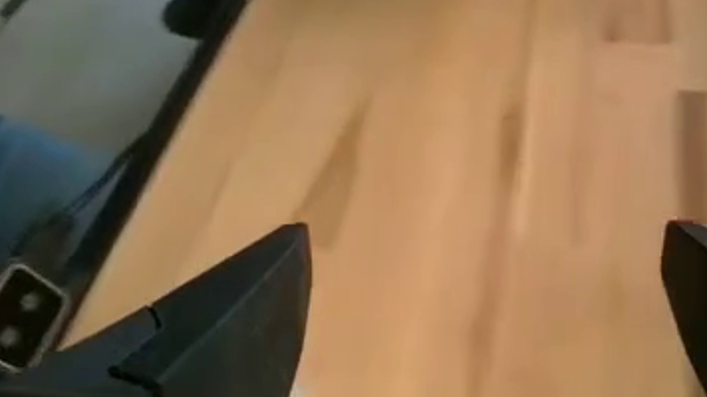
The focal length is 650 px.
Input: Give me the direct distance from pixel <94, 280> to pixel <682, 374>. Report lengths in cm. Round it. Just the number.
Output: 31
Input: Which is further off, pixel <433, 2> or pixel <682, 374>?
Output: pixel <433, 2>
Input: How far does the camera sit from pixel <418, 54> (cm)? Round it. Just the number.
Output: 43
